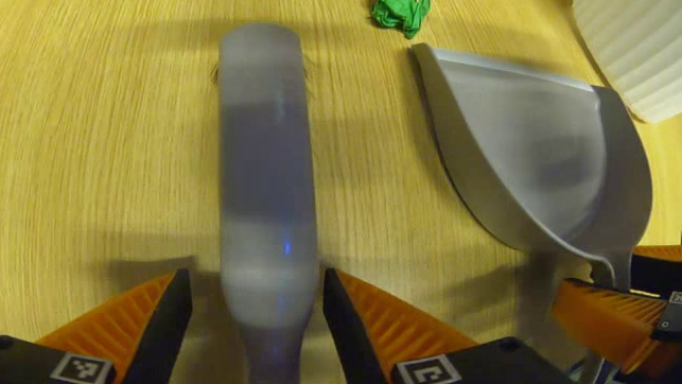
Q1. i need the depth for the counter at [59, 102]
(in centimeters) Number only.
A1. 10.8

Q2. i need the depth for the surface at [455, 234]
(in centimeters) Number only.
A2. 15.4

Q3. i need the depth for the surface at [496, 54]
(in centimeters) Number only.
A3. 18.2

